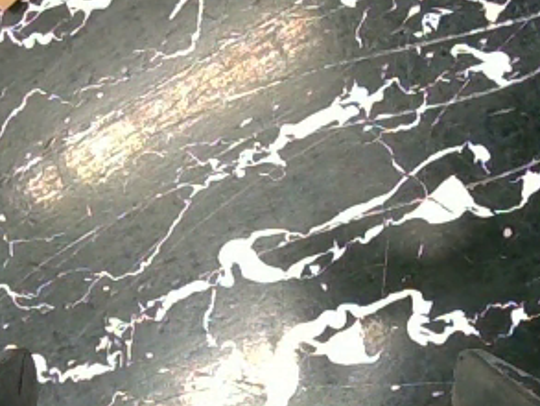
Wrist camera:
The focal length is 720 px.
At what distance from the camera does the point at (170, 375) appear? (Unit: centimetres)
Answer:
27.5 cm.
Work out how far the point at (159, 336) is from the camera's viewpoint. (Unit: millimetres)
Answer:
277 mm.
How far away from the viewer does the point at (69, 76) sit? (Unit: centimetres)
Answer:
29.1 cm.
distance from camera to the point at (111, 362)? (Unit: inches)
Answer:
11.1 in.
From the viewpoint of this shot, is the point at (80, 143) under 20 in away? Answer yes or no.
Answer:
Yes.
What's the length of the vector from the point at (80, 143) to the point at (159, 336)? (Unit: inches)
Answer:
3.3 in.
